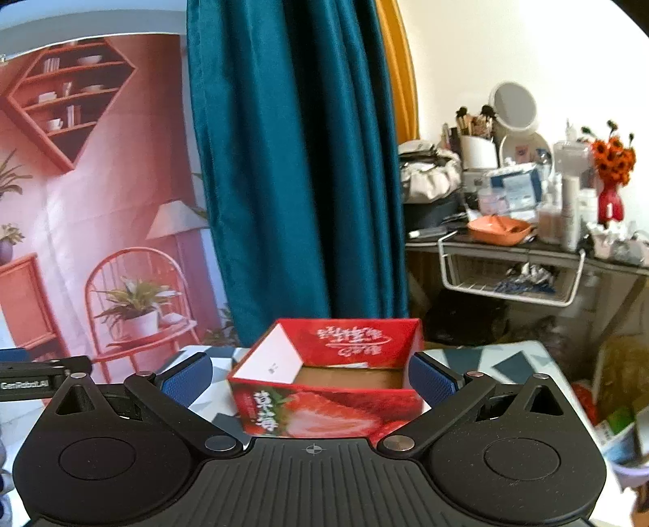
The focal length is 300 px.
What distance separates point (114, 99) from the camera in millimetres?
794

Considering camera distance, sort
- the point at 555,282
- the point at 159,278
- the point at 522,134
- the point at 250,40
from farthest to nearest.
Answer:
the point at 159,278 → the point at 522,134 → the point at 555,282 → the point at 250,40

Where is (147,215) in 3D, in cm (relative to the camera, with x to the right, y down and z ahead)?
(-59.6, -24.7, 98.3)

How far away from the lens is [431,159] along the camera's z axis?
714 mm

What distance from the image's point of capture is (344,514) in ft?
0.127

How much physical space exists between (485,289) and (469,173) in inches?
17.92

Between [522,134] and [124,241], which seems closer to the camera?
[522,134]

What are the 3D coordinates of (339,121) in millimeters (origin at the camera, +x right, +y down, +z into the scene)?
(61, -331, 556)

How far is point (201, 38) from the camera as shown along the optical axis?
0.460 meters

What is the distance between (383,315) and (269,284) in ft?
0.950

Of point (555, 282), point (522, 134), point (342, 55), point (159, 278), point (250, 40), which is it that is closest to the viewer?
point (250, 40)

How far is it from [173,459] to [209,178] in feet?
2.081

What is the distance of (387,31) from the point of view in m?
0.807

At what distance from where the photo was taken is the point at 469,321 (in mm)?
939

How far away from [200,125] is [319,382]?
1.967 feet

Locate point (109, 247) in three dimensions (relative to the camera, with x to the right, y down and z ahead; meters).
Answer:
(-0.710, -0.127, 0.907)

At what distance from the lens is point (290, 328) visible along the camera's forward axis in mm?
667

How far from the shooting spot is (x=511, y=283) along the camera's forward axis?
0.611m

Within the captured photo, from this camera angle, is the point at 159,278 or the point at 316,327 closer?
the point at 316,327

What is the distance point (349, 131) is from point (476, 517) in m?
0.632

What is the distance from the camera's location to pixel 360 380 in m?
0.601

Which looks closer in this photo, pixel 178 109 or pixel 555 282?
pixel 555 282

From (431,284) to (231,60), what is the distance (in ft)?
3.312
